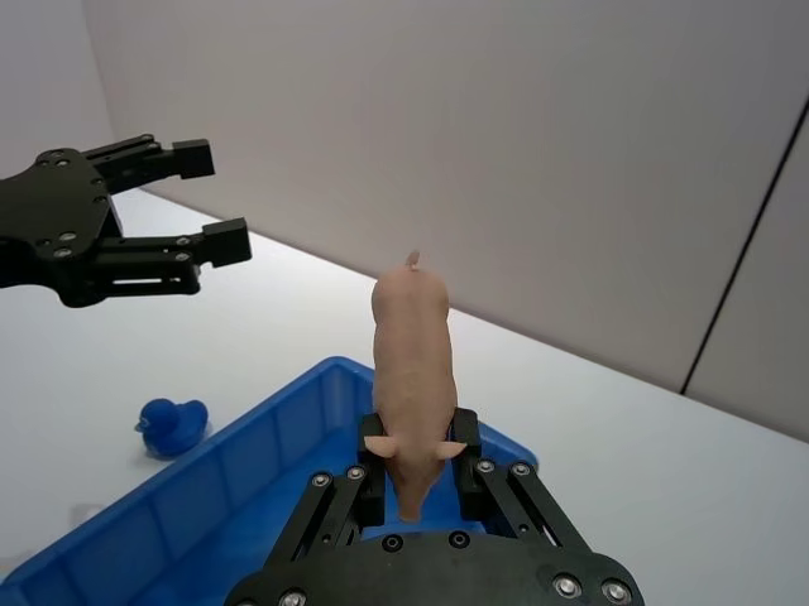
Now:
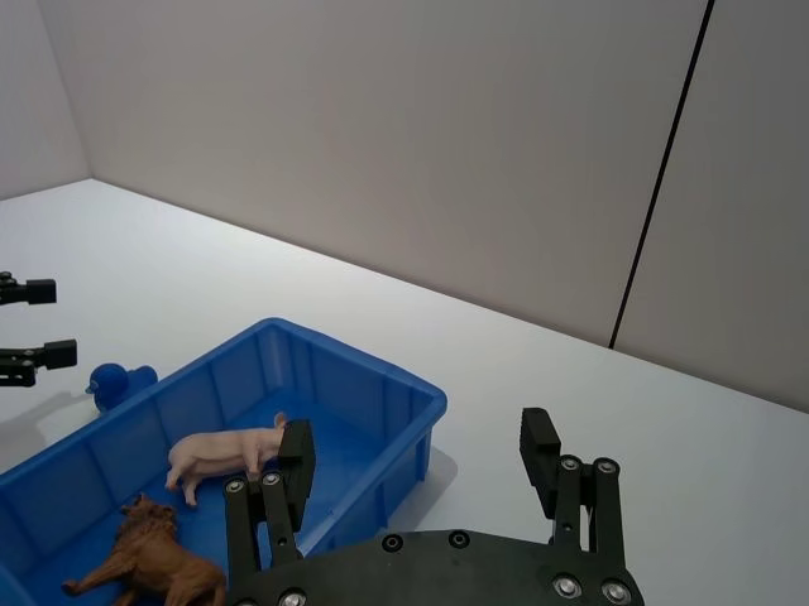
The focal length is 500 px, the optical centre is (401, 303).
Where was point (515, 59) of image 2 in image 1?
[602, 88]
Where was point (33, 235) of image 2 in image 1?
hidden
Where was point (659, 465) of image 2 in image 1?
[756, 538]
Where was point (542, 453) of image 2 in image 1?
on the gripper
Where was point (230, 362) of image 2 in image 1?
[294, 405]
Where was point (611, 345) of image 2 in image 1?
[682, 391]
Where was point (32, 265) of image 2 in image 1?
hidden
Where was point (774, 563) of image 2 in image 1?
out of view
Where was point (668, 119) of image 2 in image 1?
[774, 159]
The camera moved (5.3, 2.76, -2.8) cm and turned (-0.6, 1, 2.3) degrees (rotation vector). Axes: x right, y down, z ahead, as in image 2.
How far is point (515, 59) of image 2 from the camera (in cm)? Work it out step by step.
In image 1: (602, 88)
Lens distortion: small
Without the rotation = (602, 88) rotated by (0.6, -1, -2.3) degrees = (584, 76)
Shift in x = 584 − 515 = 69 px
Pixels from centre = 584 − 401 = 183 px
Depth = (focal length × move right − pixels from centre × move ahead) ÷ shift = (500 × 5.3 − 183 × (-2.8)) ÷ 69 = (2650 − (-512.4)) ÷ 69 = 3162.4 ÷ 69 = 45.8 cm
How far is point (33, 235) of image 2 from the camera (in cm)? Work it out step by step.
In image 1: hidden, so can't triangulate
Estimated depth ≈ 73.2 cm
